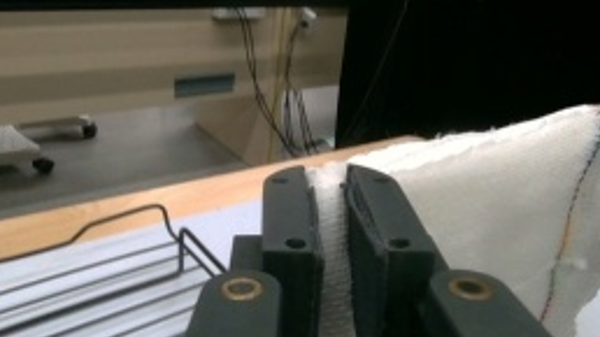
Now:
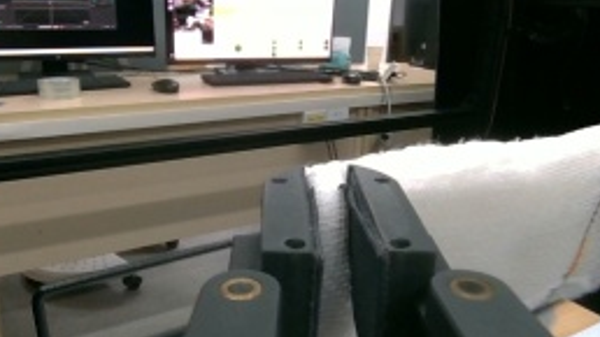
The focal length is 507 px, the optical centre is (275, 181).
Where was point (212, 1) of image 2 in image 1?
out of view
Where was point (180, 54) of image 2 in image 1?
out of view
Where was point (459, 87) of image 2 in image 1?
out of view
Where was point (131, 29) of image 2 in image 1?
out of view
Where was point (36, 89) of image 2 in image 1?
out of view
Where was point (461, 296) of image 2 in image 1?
on the gripper
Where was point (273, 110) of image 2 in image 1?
out of view
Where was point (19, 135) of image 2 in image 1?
out of view
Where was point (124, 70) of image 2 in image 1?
out of view
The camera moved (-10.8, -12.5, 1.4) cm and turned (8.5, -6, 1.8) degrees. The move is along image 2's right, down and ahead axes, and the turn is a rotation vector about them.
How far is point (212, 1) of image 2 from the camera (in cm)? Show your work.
Match in image 1: out of view, so can't triangulate
Depth by eye ≈ 166.2 cm
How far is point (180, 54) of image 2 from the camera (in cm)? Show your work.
Match in image 1: out of view, so can't triangulate
Depth by eye ≈ 168.5 cm
